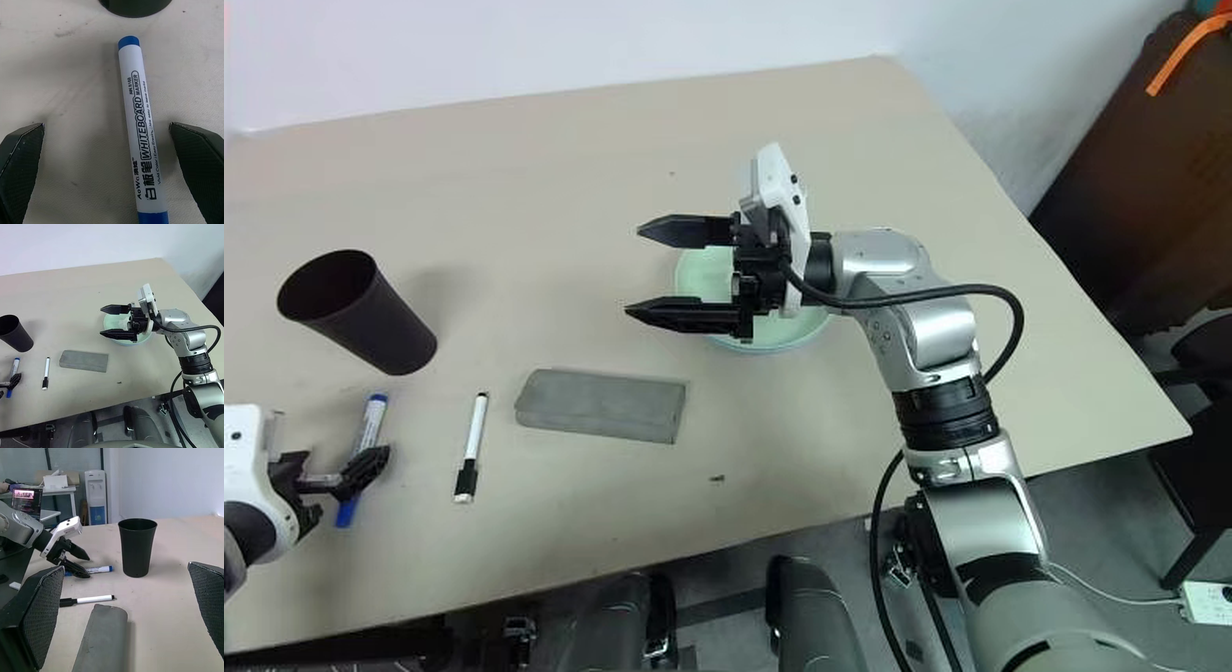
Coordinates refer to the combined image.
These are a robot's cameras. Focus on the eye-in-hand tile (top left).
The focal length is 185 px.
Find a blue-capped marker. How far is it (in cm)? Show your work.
Position in the image: (143, 135)
Edges: (127, 133), (153, 129)
Apparent size = sqrt((153 - 127)^2 + (133 - 129)^2) = 26 px
Real size: about 1.4 cm
Distance = focal length * real size / apparent size = 185 * 1.4 / 26 = 10.0 cm
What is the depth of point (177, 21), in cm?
13.3
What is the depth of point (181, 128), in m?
0.085
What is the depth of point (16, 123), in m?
0.115
